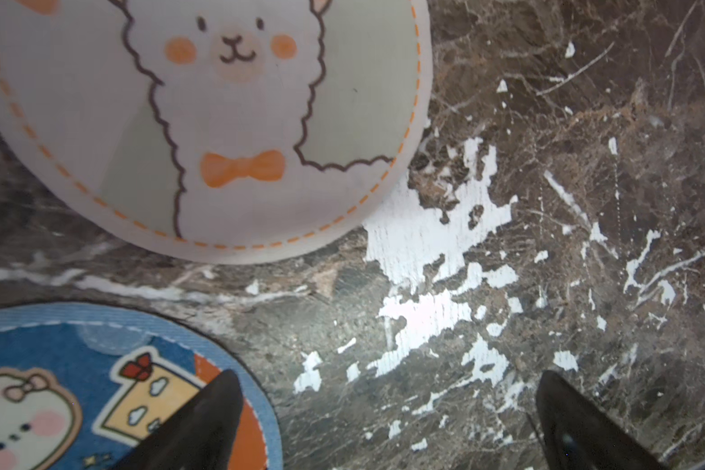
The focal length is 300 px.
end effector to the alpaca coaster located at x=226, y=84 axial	78 millimetres
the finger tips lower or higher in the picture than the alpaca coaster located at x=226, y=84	lower
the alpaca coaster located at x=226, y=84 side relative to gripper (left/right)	left
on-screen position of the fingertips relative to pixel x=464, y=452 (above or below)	above
